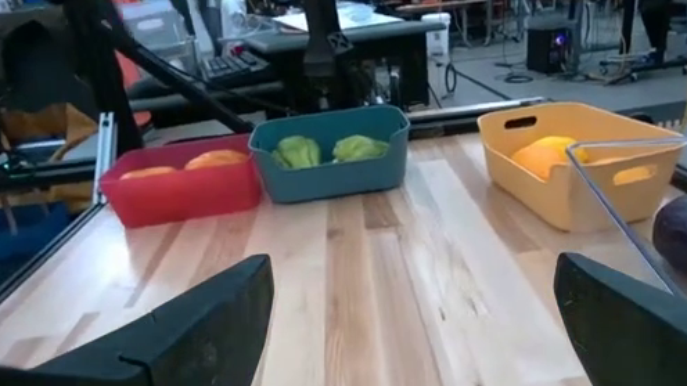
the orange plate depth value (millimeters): Orange plate not visible
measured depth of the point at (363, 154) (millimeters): 591
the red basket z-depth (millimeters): 551
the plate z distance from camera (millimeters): Not in view
